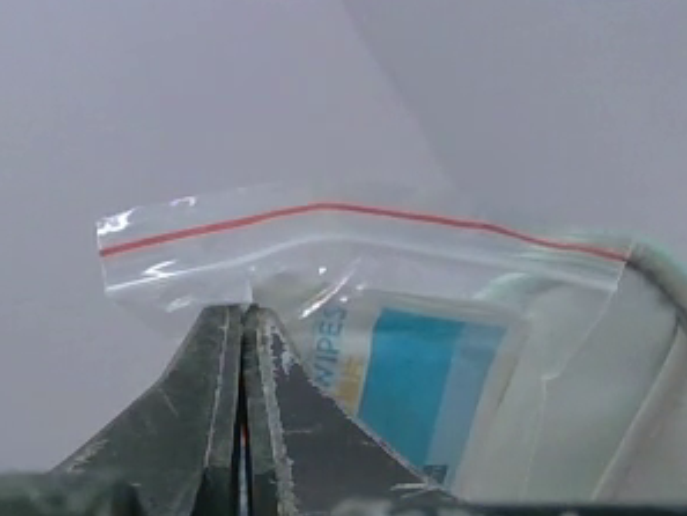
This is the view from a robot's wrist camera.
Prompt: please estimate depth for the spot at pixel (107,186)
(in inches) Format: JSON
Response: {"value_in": 26.0}

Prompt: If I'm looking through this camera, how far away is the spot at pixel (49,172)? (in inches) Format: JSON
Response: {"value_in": 25.1}

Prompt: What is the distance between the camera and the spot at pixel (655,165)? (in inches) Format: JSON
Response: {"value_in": 27.0}

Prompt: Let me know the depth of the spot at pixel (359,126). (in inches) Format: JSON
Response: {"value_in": 31.2}

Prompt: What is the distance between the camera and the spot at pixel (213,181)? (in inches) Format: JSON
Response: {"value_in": 28.0}

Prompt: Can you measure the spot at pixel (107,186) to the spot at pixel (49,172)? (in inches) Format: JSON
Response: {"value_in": 1.8}

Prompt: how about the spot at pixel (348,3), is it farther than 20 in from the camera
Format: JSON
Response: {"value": true}

